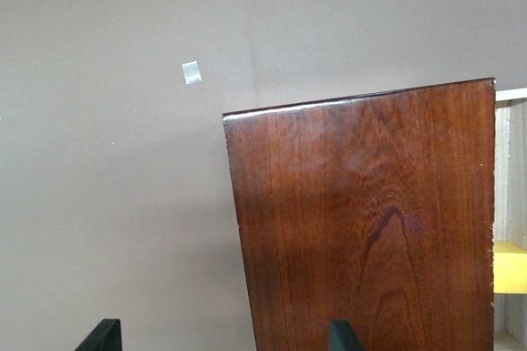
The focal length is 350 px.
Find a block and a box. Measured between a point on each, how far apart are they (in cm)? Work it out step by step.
Block: pixel (511, 268), depth ≈ 41.8 cm
Box: pixel (372, 232), depth ≈ 35.8 cm
Gap in the image plane ≈ 19.5 cm
Depth gap = 41.8 − 35.8 = 6.0 cm
Straight-line distance = √(gap in the image plane² + depth gap²) = √(19.5² + 6.0²) = 20.4 cm
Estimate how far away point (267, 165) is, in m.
0.349
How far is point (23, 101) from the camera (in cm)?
55.3
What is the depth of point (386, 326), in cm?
38.0
